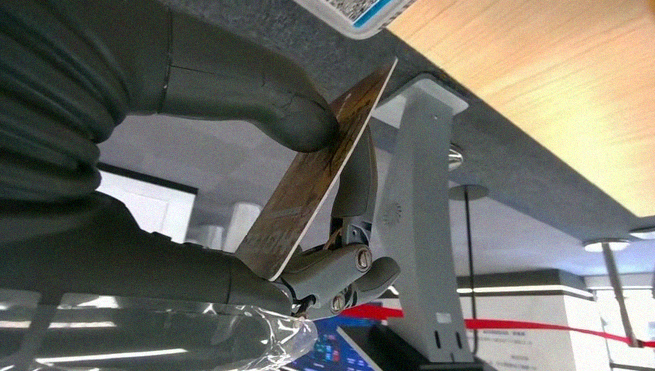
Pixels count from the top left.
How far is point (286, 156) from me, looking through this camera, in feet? 6.7 feet
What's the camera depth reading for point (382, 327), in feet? 3.8 feet
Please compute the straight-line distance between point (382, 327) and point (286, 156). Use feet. 4.0 feet
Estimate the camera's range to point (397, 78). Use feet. 4.4 feet
